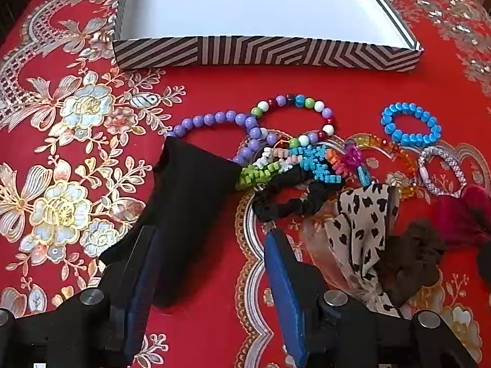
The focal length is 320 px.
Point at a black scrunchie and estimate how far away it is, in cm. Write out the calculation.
Position in the image: (266, 209)
Edges: (274, 176), (313, 214)
Apparent size = √((313 − 274)² + (214 − 176)²) = 54 px
Actual size ≈ 4.0 cm
Depth = focal length × actual size / apparent size = 320 × 4.0 / 54 = 23.7 cm
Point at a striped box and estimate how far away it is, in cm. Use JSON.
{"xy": [172, 51], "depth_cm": 28.0}
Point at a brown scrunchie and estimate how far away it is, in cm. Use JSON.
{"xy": [408, 261], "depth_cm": 18.6}
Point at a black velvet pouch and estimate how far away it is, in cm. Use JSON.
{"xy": [193, 181], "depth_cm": 20.5}
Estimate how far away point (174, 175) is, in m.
0.206
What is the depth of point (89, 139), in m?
0.258
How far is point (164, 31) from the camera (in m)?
0.329
